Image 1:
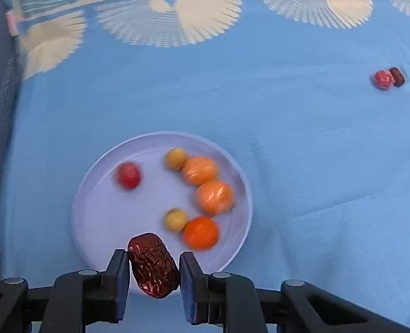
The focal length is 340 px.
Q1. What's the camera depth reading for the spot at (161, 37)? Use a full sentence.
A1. The camera sees the spot at (161, 37) at a depth of 55.9 cm.

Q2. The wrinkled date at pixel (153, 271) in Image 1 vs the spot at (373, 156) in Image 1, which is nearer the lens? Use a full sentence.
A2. Of the wrinkled date at pixel (153, 271) in Image 1 and the spot at (373, 156) in Image 1, the one in front from the camera's view is the wrinkled date at pixel (153, 271) in Image 1.

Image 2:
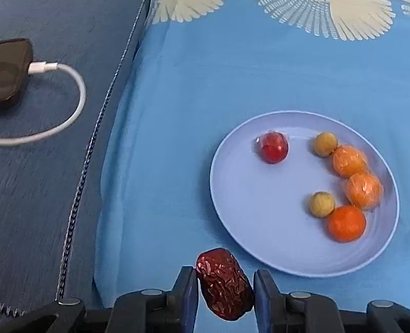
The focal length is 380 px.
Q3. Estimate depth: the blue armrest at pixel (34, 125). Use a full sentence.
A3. From where the picture was taken, the blue armrest at pixel (34, 125) is about 26.8 cm away.

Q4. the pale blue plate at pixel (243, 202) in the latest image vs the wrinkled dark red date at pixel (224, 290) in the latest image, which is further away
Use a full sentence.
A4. Of the pale blue plate at pixel (243, 202) in the latest image and the wrinkled dark red date at pixel (224, 290) in the latest image, the one with the larger depth is the pale blue plate.

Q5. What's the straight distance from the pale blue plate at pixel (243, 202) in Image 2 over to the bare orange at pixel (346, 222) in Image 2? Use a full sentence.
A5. Between the pale blue plate at pixel (243, 202) in Image 2 and the bare orange at pixel (346, 222) in Image 2, the distance is 10.4 cm.

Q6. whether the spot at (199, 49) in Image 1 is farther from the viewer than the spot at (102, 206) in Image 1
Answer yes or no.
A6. yes

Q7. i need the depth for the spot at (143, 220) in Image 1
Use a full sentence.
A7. From where the picture was taken, the spot at (143, 220) in Image 1 is about 37.6 cm away.

